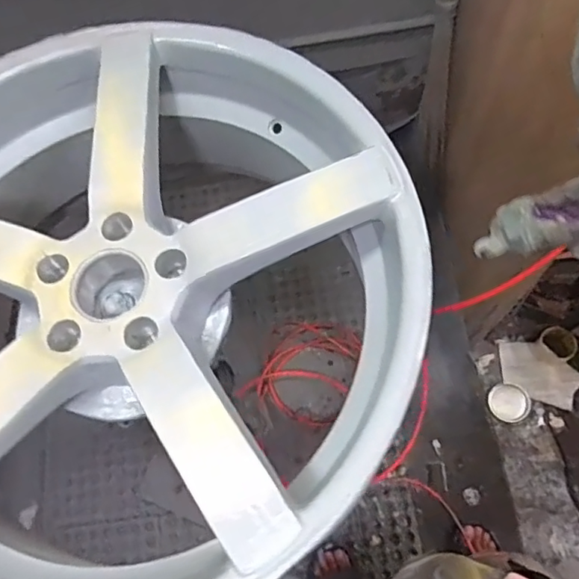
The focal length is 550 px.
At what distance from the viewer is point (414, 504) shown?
1.24 m

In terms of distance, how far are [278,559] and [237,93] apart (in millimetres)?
443

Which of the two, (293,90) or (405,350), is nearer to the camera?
(405,350)

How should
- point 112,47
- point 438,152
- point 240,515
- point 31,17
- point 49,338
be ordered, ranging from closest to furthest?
point 240,515
point 49,338
point 112,47
point 31,17
point 438,152

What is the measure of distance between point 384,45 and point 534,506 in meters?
1.07

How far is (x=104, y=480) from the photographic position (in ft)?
4.38

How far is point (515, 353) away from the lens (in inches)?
52.18

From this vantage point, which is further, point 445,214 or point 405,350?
point 445,214

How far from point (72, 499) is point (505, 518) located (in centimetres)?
100.7

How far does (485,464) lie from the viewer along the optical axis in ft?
4.13

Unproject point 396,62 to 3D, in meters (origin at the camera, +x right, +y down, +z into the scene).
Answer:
(0.250, -0.532, 1.280)

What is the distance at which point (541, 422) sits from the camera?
4.173 ft

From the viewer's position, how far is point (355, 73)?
131.9 centimetres

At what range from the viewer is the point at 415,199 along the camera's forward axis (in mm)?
444

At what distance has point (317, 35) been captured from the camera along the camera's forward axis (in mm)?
1207

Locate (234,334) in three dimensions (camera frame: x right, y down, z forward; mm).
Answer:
(-147, 119, 1461)

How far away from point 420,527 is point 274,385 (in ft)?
1.50

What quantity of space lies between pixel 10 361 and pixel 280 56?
1.204 feet

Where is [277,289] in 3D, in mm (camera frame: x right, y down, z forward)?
(-33, 0, 1489)

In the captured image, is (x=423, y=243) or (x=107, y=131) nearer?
(x=423, y=243)

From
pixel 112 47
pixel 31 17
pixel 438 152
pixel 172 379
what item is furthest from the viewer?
pixel 438 152

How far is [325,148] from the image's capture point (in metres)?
0.55

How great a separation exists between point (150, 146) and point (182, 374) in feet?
0.76
